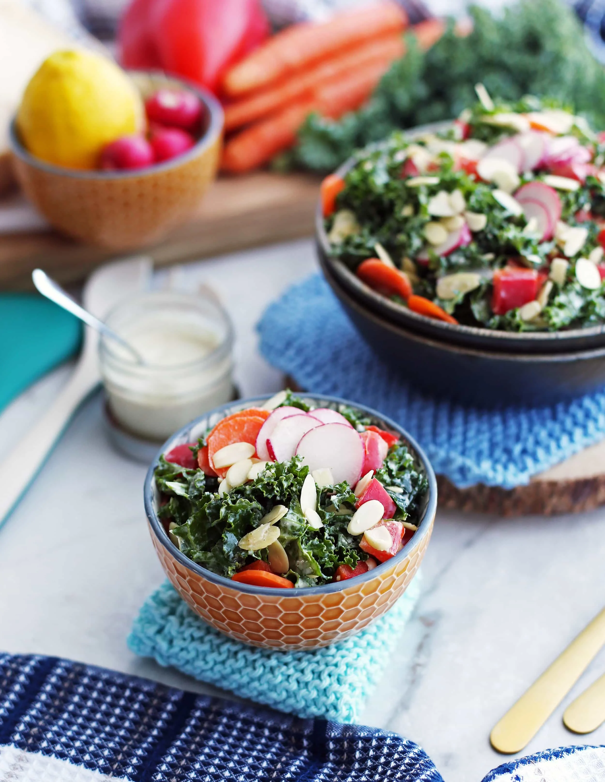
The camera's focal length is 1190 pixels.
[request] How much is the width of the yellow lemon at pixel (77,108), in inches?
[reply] That'd be about 2.7 in.
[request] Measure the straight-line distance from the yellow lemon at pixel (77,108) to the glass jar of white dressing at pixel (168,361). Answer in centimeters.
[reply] Best guess: 15.4 cm.
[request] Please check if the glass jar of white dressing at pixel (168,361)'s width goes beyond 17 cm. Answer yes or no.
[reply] No.
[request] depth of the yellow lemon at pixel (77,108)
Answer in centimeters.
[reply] 65.7 cm or so.
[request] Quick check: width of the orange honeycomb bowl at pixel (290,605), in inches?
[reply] Around 3.9 in, I'd say.
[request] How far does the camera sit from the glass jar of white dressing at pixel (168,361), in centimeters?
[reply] Roughly 62.3 cm from the viewpoint.
